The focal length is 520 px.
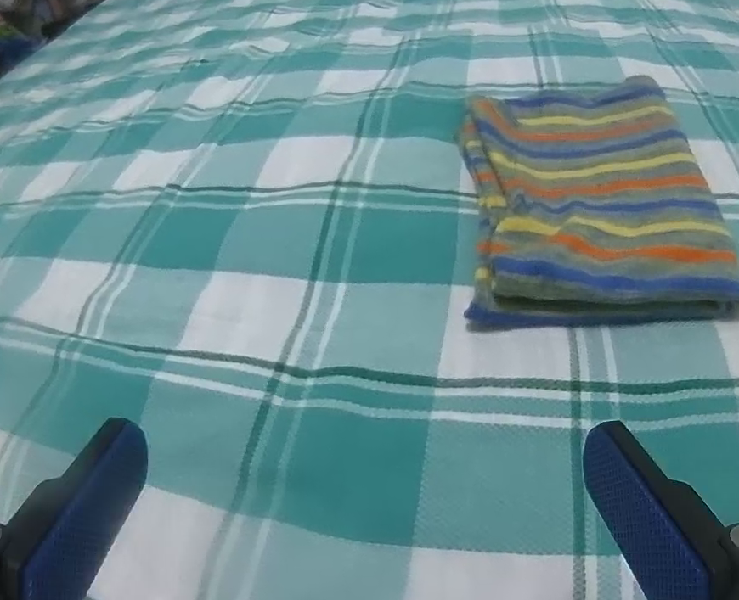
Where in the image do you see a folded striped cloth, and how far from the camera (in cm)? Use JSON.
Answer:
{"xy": [603, 205], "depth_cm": 32.9}

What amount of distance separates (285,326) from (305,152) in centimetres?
19.7

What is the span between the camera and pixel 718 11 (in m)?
0.63

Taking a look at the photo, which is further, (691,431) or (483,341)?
(483,341)

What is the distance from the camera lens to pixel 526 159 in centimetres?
38.3

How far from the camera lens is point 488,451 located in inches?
9.85

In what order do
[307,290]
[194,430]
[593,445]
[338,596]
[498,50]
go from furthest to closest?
1. [498,50]
2. [307,290]
3. [194,430]
4. [338,596]
5. [593,445]

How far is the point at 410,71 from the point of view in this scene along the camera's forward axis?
540mm

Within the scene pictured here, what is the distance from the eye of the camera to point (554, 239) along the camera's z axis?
305mm

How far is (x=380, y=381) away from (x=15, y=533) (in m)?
0.23

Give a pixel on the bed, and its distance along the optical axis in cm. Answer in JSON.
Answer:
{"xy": [284, 239], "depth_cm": 37.9}

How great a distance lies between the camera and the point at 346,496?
0.805 feet

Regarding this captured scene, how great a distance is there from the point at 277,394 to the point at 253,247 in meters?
0.13

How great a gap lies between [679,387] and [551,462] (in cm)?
8.7

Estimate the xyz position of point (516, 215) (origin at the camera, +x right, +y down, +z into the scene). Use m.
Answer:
(0.097, -0.055, 0.331)

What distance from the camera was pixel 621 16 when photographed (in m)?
0.62

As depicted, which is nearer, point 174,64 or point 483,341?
point 483,341

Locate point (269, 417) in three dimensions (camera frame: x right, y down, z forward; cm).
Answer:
(-5.5, 6.5, 28.0)

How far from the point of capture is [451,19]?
68.0 cm
